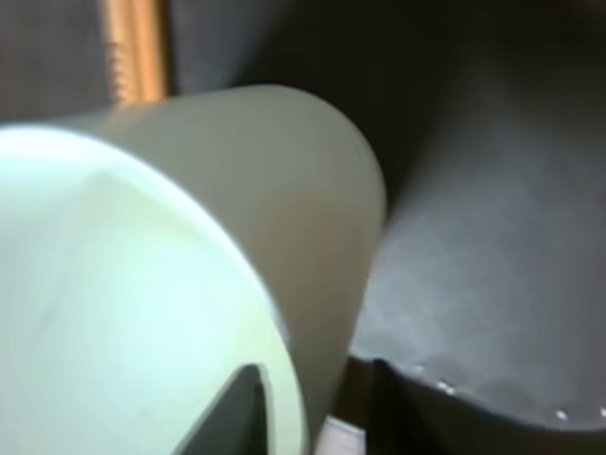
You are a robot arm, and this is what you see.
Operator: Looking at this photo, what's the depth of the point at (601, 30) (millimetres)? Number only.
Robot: 122
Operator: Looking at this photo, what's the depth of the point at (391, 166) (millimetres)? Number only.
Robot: 151
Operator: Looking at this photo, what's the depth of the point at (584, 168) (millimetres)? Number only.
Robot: 134
